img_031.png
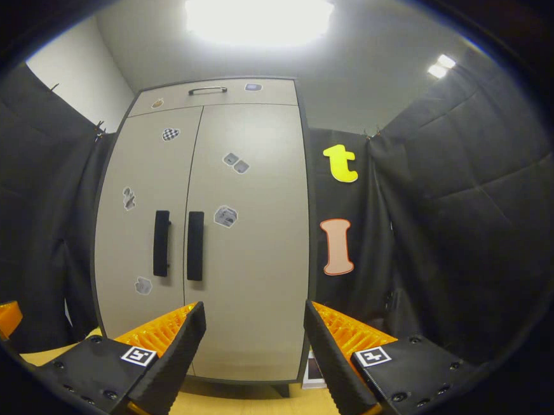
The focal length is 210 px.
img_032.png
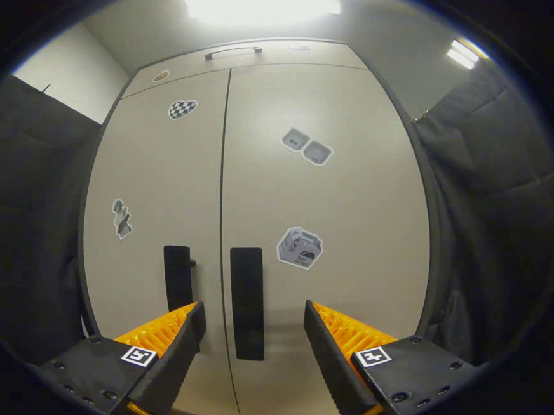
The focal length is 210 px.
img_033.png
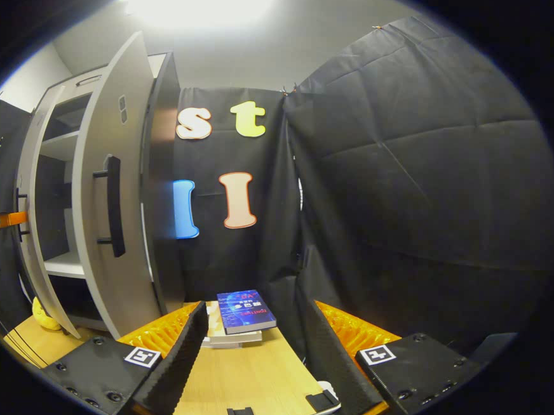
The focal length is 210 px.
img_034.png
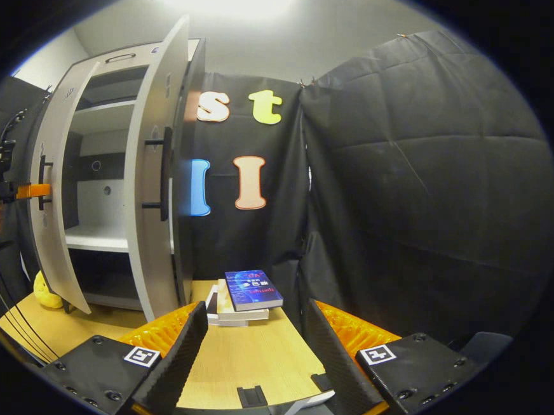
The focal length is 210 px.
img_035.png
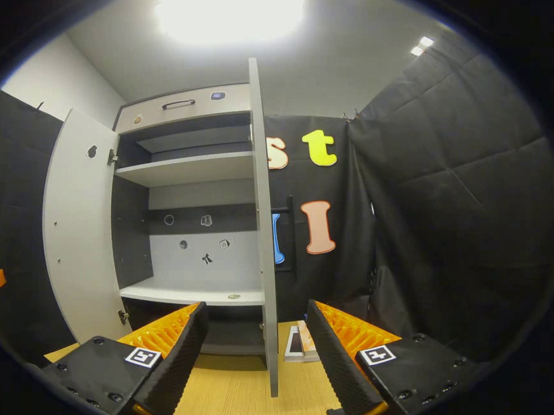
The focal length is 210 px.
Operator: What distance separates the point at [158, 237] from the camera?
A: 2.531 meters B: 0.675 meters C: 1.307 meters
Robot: B
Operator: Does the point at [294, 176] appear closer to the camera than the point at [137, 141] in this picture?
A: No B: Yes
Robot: A
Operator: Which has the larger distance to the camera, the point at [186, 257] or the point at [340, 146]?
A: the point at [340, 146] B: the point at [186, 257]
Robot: A
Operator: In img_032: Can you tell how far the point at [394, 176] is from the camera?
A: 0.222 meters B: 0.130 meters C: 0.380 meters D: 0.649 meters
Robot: A
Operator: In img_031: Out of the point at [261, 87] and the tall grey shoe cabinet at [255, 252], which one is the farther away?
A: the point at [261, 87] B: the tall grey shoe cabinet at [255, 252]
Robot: A
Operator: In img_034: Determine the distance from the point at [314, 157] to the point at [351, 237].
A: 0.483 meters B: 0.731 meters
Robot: A
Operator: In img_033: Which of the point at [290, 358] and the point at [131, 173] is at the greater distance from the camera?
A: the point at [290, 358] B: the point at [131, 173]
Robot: A
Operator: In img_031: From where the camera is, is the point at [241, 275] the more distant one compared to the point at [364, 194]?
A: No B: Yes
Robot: A
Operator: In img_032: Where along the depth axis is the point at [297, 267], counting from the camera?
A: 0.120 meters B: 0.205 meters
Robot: B
